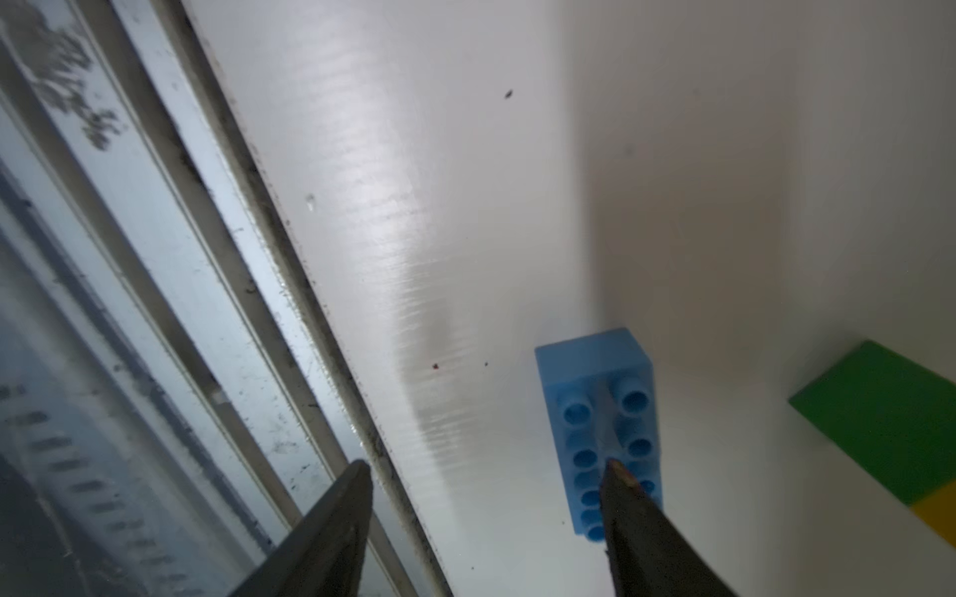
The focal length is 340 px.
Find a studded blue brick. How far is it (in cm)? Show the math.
Location: (595, 371)
Opposite edges: (555, 446), (656, 424)
Size in the image = √((656 − 555)² + (446 − 424)²) = 103 px
True size ≈ 3.1 cm
Distance = focal length × true size / size in the image = 340 × 3.1 / 103 = 10.2 cm
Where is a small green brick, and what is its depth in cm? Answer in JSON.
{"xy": [881, 405], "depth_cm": 10.1}
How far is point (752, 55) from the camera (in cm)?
8.2
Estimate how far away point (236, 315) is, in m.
0.104
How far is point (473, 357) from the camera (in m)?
0.113
